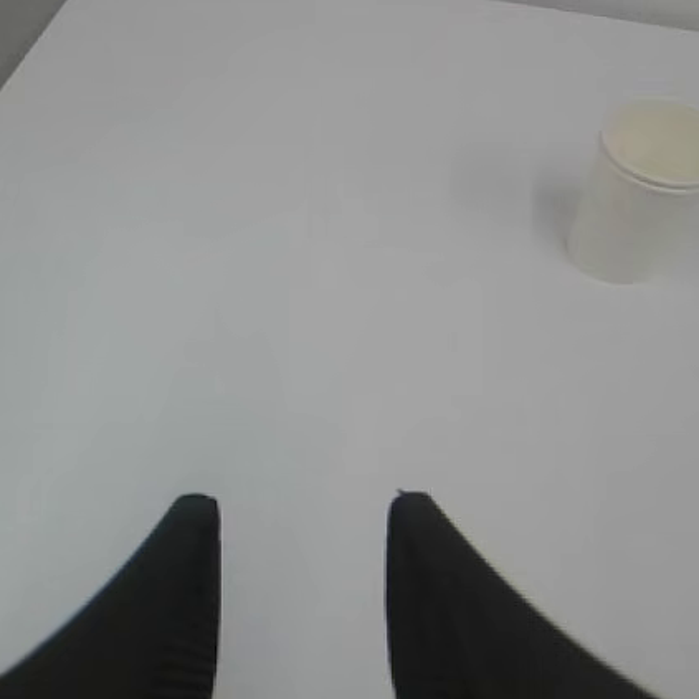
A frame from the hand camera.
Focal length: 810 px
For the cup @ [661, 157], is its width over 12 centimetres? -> No
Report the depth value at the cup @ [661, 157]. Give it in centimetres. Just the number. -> 46.8
